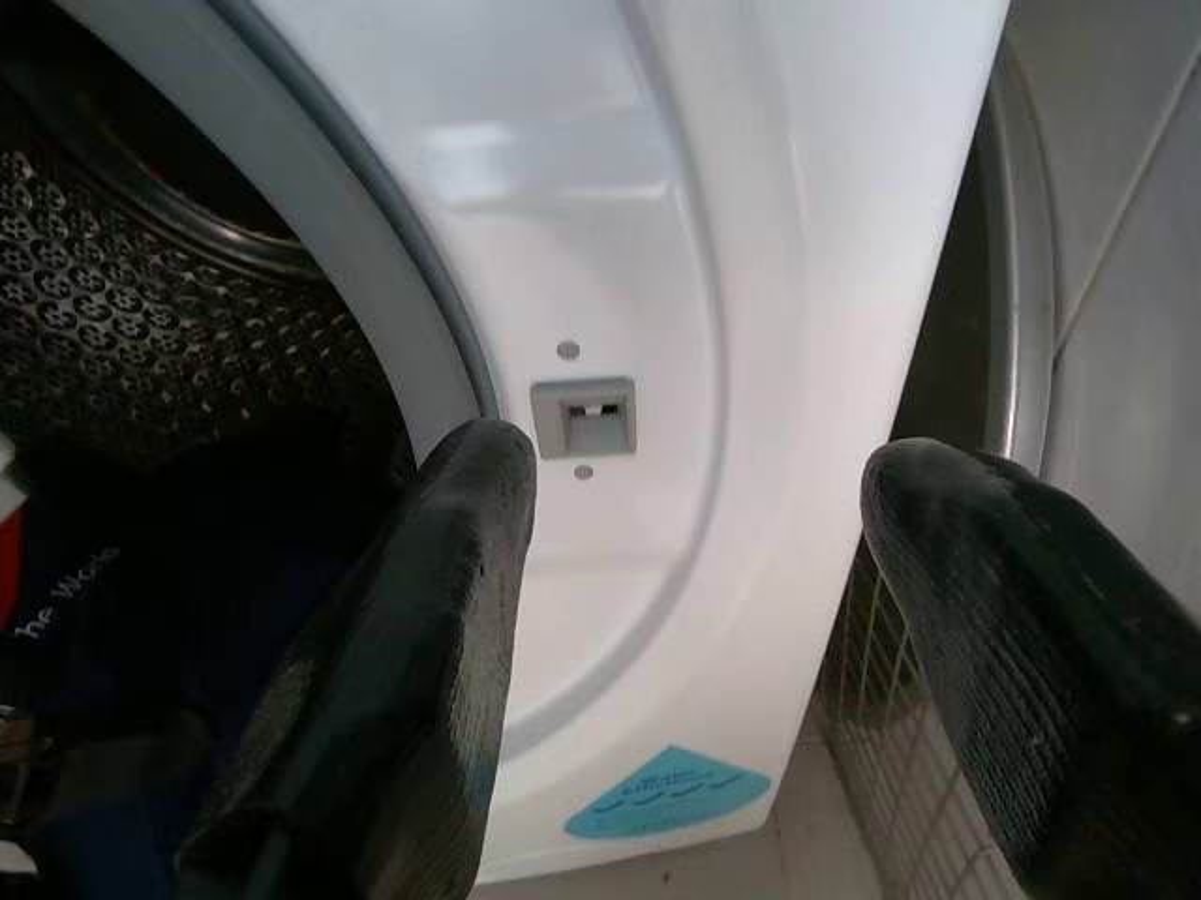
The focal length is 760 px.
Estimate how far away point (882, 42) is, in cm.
14.4
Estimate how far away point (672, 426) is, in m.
0.213
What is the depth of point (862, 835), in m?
0.545
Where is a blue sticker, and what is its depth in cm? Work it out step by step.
Location: (682, 788)
Endpoints: (567, 821), (739, 767)
Span in the image = √((739 - 567)² + (821 - 767)²) = 180 px
Actual span ≈ 10.2 cm
Depth = focal length · actual span / span in the image = 760 · 10.2 / 180 = 43.1 cm
